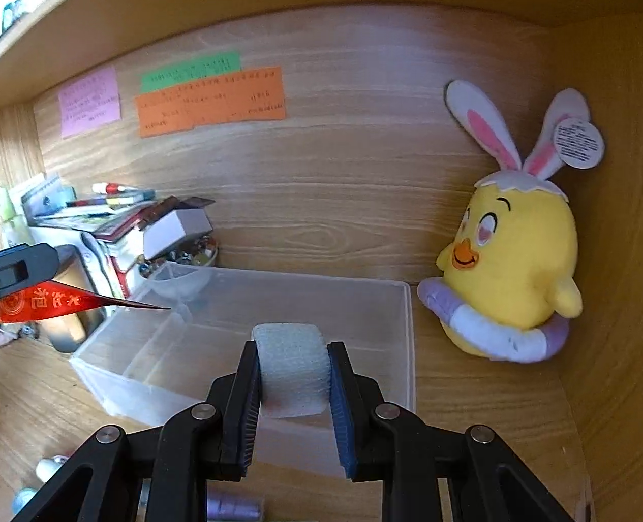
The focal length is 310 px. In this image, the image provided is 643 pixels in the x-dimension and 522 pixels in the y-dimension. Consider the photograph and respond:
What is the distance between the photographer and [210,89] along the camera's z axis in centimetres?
31.5

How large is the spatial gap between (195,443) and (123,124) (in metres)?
0.44

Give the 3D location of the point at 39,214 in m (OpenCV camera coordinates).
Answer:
(-0.422, -0.078, 0.328)

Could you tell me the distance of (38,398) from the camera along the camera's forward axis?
214 millimetres

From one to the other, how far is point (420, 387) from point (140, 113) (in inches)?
18.20

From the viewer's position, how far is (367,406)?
0.08 m

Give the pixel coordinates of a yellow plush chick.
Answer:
(513, 273)

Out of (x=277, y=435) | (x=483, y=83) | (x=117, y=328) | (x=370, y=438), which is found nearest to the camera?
(x=370, y=438)

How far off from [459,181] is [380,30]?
0.19 m

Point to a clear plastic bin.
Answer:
[405, 339]

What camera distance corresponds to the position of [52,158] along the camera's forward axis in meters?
0.38

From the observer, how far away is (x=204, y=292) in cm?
32.2

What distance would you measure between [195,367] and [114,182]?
1.036ft

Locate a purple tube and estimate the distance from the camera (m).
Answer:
(234,506), 0.150 m

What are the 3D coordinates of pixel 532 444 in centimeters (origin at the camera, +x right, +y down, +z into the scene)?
(18.5, 15.0, 18.7)

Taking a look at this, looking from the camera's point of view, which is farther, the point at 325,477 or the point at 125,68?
the point at 125,68

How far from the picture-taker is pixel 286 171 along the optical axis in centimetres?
35.8

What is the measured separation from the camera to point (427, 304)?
270 millimetres

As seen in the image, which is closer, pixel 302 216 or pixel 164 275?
pixel 164 275

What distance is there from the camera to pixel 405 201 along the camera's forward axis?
0.35m

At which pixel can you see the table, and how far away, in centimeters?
(490, 395), 24.0 centimeters
